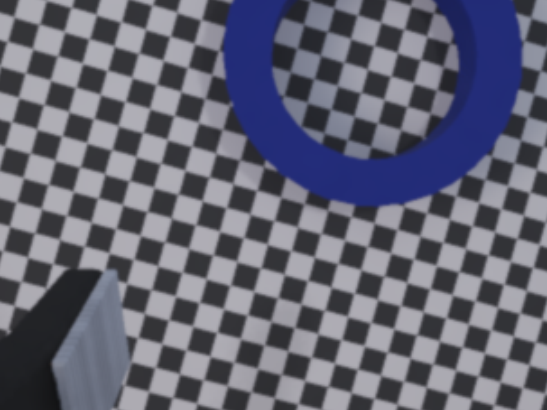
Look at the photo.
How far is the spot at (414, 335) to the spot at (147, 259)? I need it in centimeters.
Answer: 11.2 centimeters
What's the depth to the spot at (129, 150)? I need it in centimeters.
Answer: 25.8 centimeters
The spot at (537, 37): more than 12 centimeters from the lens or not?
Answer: yes
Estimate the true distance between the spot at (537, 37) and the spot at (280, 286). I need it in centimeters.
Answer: 14.6 centimeters
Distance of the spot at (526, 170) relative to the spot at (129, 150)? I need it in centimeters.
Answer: 16.0 centimeters
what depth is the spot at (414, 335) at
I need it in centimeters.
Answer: 26.2 centimeters
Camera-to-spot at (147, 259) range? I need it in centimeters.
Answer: 26.0 centimeters
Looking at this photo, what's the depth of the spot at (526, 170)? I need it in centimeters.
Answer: 25.9 centimeters
